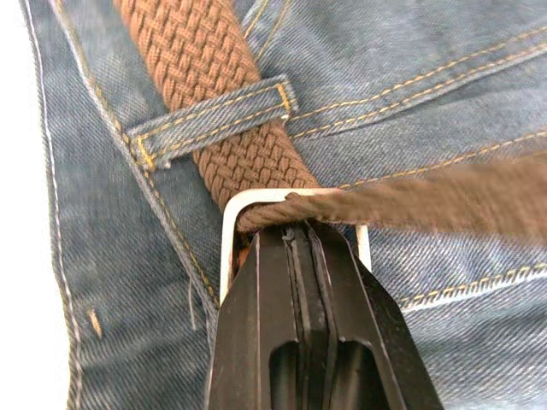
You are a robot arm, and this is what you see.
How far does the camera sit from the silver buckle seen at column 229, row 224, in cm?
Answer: 8.8cm.
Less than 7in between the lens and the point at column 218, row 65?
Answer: Yes.
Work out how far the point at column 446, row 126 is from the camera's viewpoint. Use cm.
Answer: 10.7cm.
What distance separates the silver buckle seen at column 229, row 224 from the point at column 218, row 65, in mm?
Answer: 51mm.
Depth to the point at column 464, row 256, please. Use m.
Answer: 0.097m.
